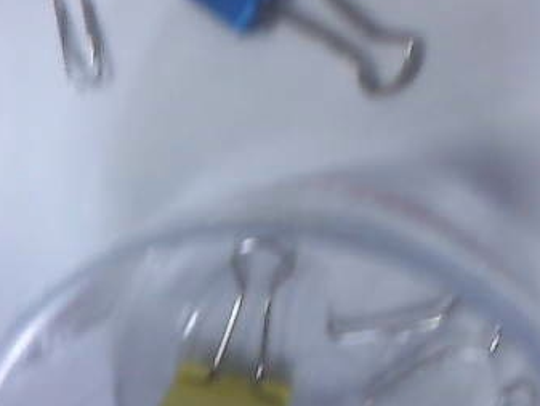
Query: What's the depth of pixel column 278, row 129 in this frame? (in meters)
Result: 0.159 meters.
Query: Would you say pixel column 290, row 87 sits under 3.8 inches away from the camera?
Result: No.
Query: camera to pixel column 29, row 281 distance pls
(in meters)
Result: 0.174 meters.
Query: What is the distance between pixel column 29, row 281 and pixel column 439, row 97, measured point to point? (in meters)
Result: 0.102 meters.
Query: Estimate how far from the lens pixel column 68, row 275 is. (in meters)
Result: 0.172 meters.
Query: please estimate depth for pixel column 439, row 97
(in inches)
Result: 6.0 inches.
